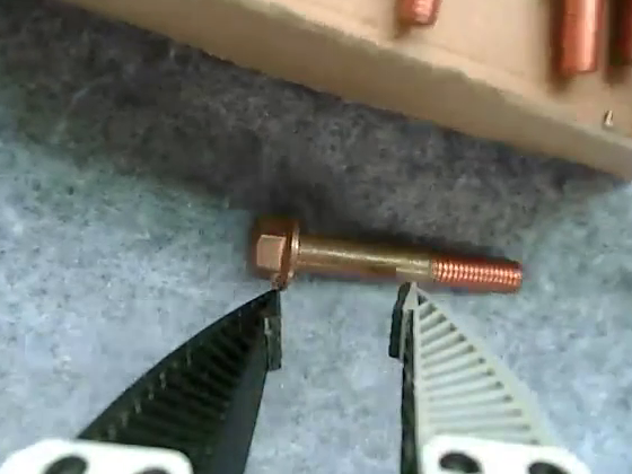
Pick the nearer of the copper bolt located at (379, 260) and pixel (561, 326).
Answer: The copper bolt located at (379, 260)
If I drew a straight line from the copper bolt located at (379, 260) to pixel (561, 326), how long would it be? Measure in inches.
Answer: 2.4in
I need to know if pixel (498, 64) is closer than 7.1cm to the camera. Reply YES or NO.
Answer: NO
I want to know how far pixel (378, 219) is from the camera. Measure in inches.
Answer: 5.0in
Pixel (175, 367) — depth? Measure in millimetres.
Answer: 98mm
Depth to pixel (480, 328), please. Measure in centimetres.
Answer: 14.2cm
